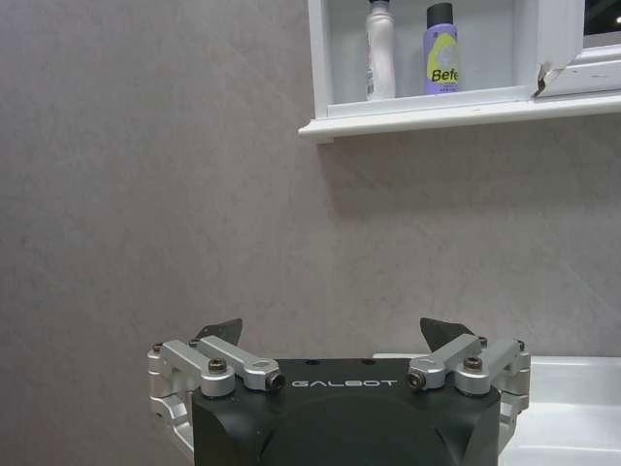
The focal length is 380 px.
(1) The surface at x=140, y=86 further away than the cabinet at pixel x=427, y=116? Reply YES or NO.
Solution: YES
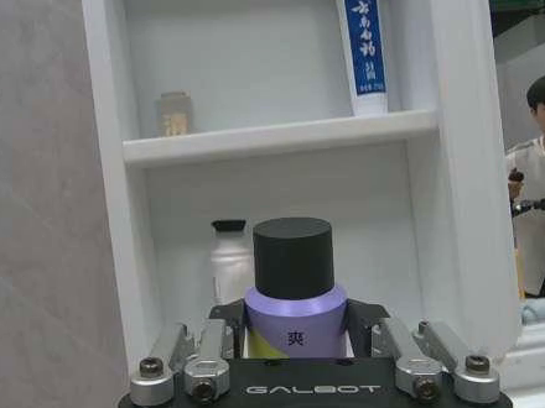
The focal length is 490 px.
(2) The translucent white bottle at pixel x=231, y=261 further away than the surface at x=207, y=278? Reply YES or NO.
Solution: NO
